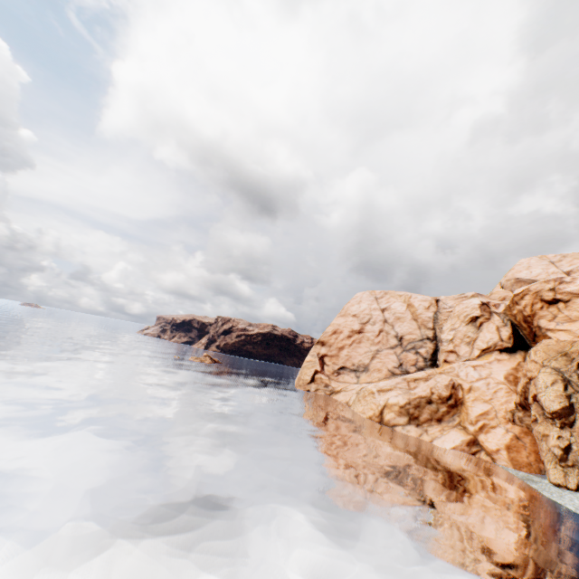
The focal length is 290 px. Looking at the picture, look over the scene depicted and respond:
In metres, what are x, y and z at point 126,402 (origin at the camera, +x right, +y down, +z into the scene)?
(-16.17, 11.16, 28.67)

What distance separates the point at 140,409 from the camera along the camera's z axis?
2727 centimetres

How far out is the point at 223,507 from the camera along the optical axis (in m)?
14.4

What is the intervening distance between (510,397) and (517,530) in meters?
24.0

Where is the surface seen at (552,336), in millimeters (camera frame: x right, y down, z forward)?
(36483, 6468, 40188)

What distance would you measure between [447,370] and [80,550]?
153ft

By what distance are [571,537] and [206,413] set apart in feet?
93.9

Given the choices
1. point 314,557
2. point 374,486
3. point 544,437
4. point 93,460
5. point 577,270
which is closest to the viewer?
point 314,557

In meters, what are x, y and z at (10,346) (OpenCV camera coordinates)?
(-44.62, 9.18, 46.28)

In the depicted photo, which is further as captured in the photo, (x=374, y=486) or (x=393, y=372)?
(x=393, y=372)

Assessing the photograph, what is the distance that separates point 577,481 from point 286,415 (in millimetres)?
27119

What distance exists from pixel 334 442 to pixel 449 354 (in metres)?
32.5

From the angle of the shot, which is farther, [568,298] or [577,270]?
[577,270]

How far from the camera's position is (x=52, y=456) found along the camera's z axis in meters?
16.1

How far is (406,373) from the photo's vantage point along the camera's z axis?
6175cm

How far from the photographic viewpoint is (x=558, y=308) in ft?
137

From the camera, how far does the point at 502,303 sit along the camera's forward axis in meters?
52.3

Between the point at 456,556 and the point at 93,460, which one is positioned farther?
the point at 93,460

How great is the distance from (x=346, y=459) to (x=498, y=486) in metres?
13.2

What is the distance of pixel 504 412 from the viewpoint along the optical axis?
35.7 metres

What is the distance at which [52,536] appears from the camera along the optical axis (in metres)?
10.5

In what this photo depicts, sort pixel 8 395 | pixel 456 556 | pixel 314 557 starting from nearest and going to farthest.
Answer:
pixel 314 557 → pixel 456 556 → pixel 8 395

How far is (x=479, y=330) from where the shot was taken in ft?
161
